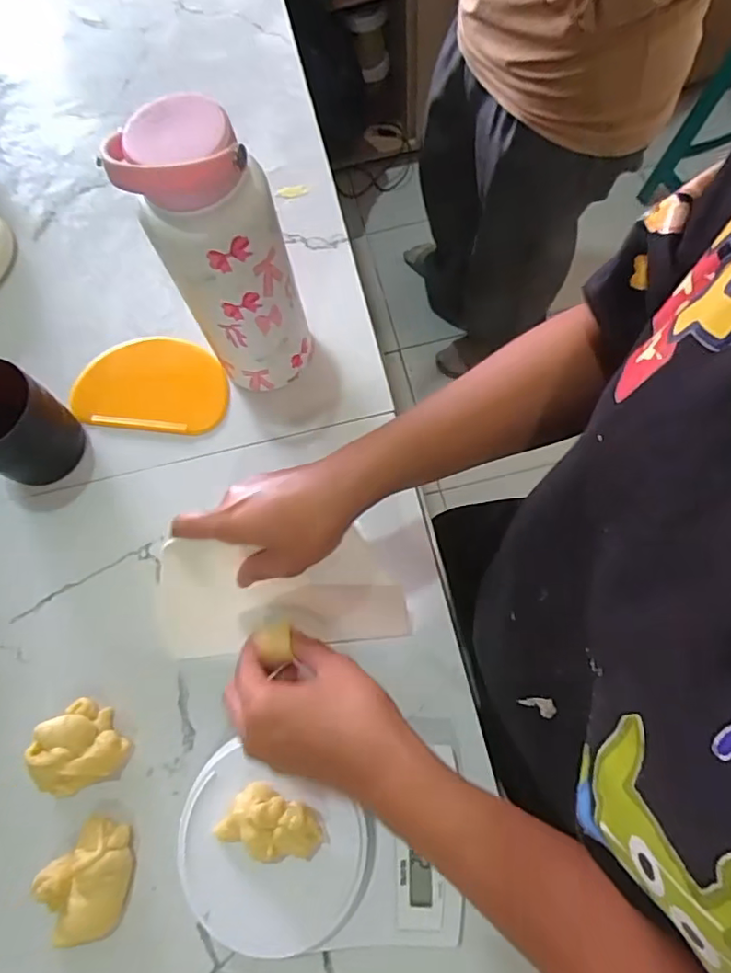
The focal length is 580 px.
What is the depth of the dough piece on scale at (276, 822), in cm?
37.8
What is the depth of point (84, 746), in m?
0.412
